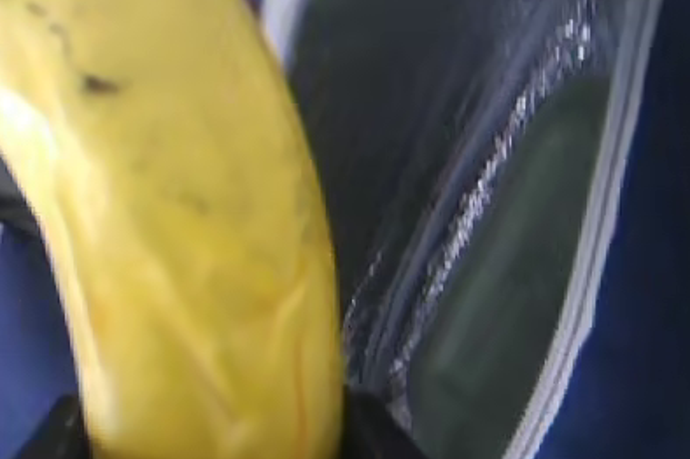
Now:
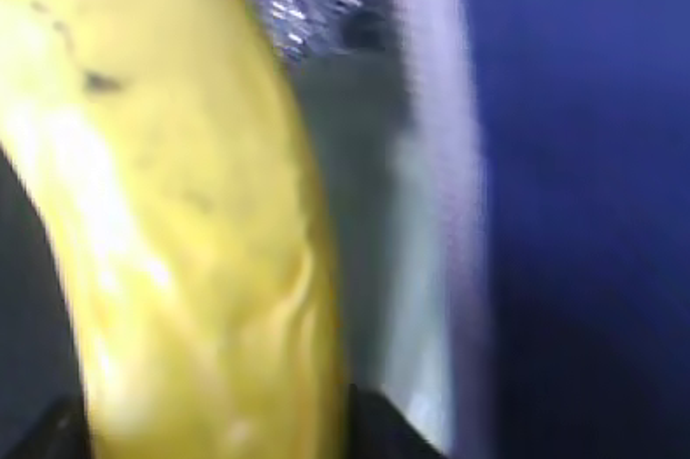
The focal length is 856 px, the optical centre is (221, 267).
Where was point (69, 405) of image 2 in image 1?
on the gripper
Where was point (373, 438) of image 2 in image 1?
on the gripper
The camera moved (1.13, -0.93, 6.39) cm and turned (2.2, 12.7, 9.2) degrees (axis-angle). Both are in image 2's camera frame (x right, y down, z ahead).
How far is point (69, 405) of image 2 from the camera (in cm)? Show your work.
In image 1: it moves with the camera, so can't triangulate
Estimated depth ≈ 10.9 cm
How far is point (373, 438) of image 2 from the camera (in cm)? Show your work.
In image 1: it moves with the camera, so can't triangulate
Estimated depth ≈ 10.0 cm
